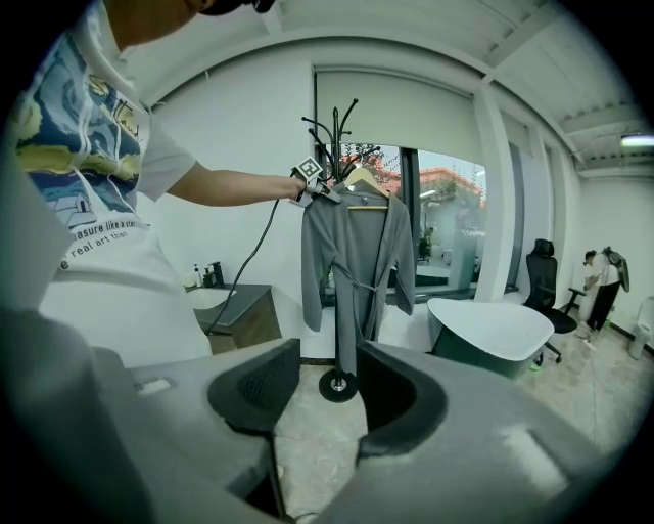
<question>So is the spot at (405, 228) further from the camera than 30 cm, would you say? True or false?</question>
<answer>True.</answer>
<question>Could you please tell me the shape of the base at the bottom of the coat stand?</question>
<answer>Round, like a disc</answer>
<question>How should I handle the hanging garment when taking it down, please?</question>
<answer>Please hold the hanger steady and lift it gently off the stand so the fabric doesn't snag.</answer>
<question>Need the farther of the spot at (341, 266) and the spot at (423, 181) from the camera.</question>
<answer>The more distant is the spot at (423, 181).</answer>
<question>Which object has the greater depth, the spot at (431, 216) or the spot at (315, 388)?</question>
<answer>The spot at (431, 216), by depth.</answer>
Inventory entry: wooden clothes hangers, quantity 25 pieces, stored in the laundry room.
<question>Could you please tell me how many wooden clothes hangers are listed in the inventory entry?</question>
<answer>25 pieces</answer>
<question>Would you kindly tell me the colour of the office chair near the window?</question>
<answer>The office chair is black.</answer>
<question>The whole robe at (352, 265) vs the spot at (200, 254), which is nearer the lens?</question>
<answer>The whole robe at (352, 265) sits closer.</answer>
